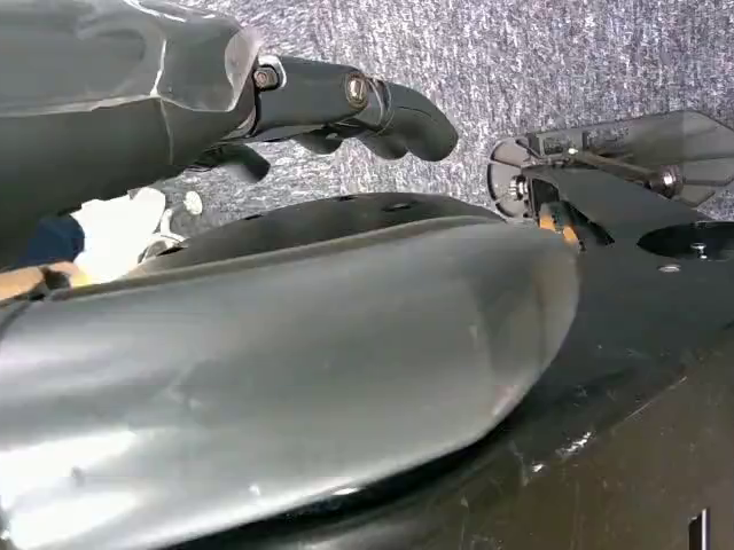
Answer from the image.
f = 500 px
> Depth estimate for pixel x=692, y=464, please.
14.2 centimeters
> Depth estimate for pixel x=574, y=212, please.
32.4 centimeters
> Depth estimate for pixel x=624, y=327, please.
14.8 centimeters
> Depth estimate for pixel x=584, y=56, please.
57.0 centimeters
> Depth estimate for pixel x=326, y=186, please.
82.2 centimeters
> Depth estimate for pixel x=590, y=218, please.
29.6 centimeters
